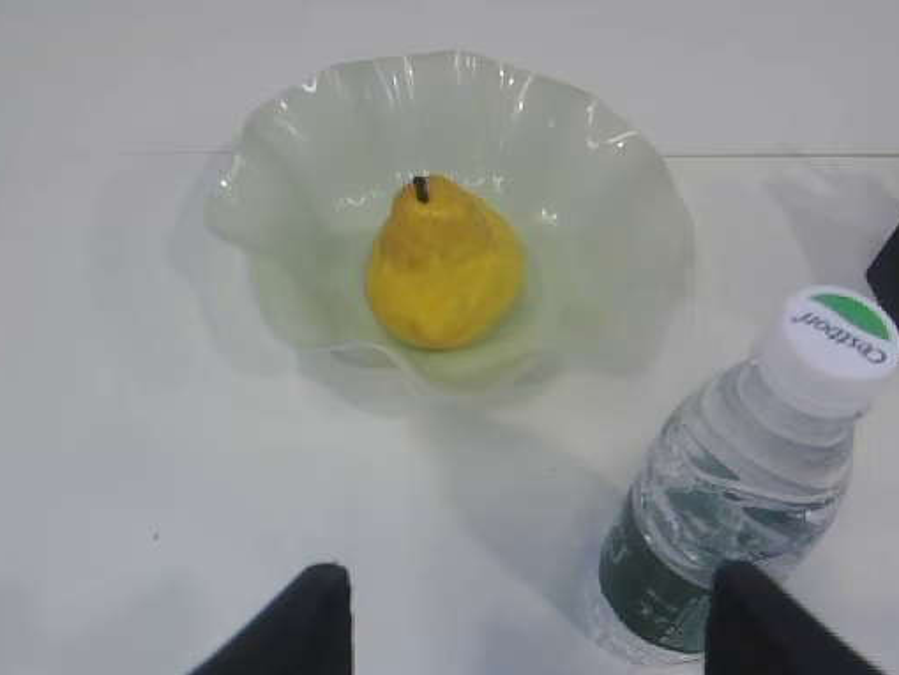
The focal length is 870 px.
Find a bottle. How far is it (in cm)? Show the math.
Pixel: (744, 477)
Edges: (660, 434), (831, 523)
Size in the image = sqrt((831 - 660)**2 + (523 - 434)**2) = 193 px
True size ~ 5.6 cm
Distance = focal length * true size / size in the image = 870 * 5.6 / 193 = 25.2 cm
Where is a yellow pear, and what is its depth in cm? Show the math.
Pixel: (449, 260)
Edges: (400, 339), (484, 202)
Size in the image = sqrt((484 - 400)**2 + (339 - 202)**2) = 161 px
True size ~ 7.1 cm
Distance = focal length * true size / size in the image = 870 * 7.1 / 161 = 38.4 cm
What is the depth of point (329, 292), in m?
0.421
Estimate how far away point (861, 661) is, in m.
0.092
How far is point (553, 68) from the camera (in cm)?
55.9
